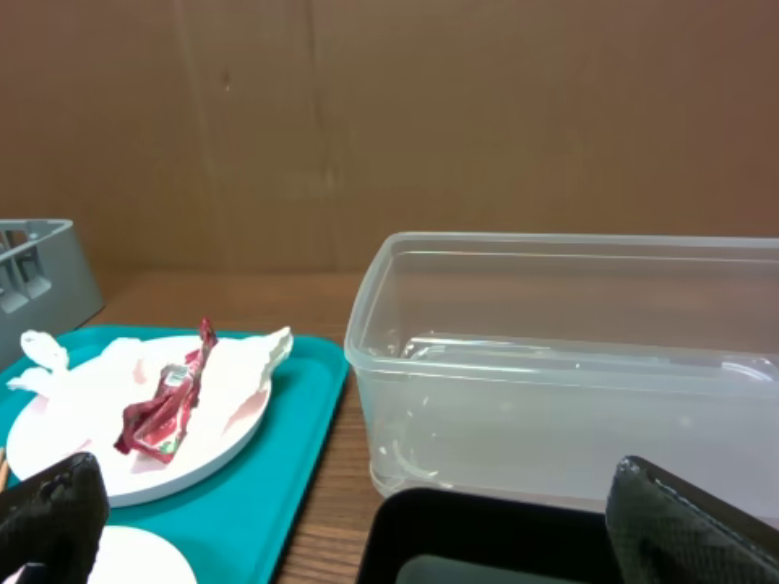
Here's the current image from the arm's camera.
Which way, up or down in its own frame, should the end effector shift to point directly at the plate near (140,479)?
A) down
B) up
A
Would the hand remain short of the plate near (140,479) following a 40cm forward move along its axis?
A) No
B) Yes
A
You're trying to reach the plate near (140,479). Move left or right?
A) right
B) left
B
